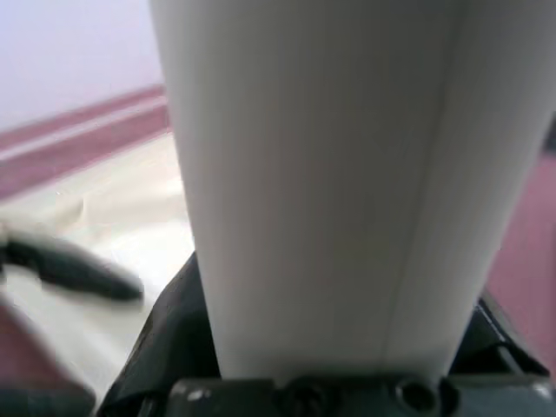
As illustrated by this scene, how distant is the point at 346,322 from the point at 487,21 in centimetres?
4.6

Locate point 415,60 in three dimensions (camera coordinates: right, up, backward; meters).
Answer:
(0.015, 0.016, -0.038)

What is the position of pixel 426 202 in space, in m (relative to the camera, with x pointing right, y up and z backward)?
(0.020, 0.000, -0.047)

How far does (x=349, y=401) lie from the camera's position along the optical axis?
54mm

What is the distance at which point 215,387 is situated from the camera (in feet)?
0.183

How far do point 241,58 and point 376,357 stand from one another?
5.5cm

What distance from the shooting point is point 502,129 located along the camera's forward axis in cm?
4.4

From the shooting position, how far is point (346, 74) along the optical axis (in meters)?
0.039

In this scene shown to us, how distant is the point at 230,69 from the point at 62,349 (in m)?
0.250

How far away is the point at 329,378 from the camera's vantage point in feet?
0.209

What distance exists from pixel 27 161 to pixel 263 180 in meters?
0.532

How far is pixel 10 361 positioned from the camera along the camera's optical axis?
0.216m

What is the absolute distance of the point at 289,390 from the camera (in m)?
0.057

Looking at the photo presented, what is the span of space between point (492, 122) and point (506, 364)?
0.157ft

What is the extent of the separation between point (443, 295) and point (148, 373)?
0.175 feet

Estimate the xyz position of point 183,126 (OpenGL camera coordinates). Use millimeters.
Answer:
(-14, 11, -52)

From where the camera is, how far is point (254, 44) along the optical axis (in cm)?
4.0

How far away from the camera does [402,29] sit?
3.7cm
